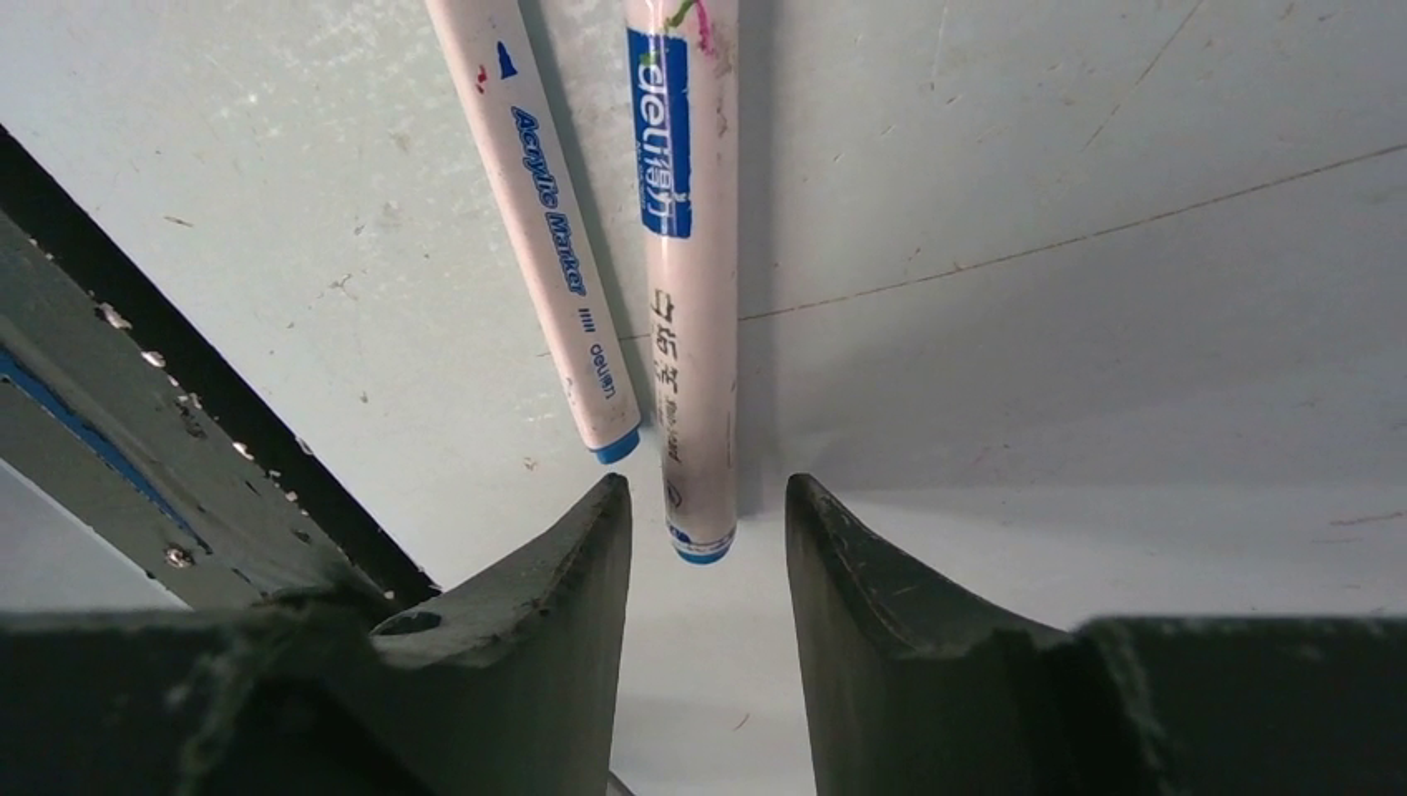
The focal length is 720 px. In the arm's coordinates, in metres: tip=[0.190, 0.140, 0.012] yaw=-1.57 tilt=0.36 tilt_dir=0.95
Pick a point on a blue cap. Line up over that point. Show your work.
Blue cap: at (608, 455)
Going straight down, the gripper lands at: (706, 484)
Gap right in the image: about -0.020 m
Gap up in the image: about 0.007 m
Image right, in the arm's axes = (cos(yaw), sin(yaw)) = (cos(-1.57), sin(-1.57)) = (0.001, -1.000)
Image up, in the arm's axes = (-sin(yaw), cos(yaw)) = (1.000, 0.001)
Move = gap right * image right + gap up * image up = -0.020 * (0.001, -1.000) + 0.007 * (1.000, 0.001) = (0.007, 0.020) m
Target = tip + move = (0.190, 0.140) + (0.007, 0.020) = (0.197, 0.160) m
Length of the move = sqrt(0.007^2 + 0.020^2) = 0.021 m
Already lined up (within 0.02 m)? 0.021 >= 0.02, so no
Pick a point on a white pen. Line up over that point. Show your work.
White pen: at (481, 32)
Going straight down, the gripper lands at: (706, 484)
Gap right in the image: about -0.031 m
Gap up in the image: about 0.086 m
Image right, in the arm's axes = (cos(yaw), sin(yaw)) = (cos(-1.57), sin(-1.57)) = (0.001, -1.000)
Image up, in the arm's axes = (-sin(yaw), cos(yaw)) = (1.000, 0.001)
Move = gap right * image right + gap up * image up = -0.031 * (0.001, -1.000) + 0.086 * (1.000, 0.001) = (0.086, 0.031) m
Target = tip + move = (0.190, 0.140) + (0.086, 0.031) = (0.276, 0.171) m
Length of the move = sqrt(0.086^2 + 0.031^2) = 0.091 m
Already lined up (within 0.02 m)? 0.091 >= 0.02, so no
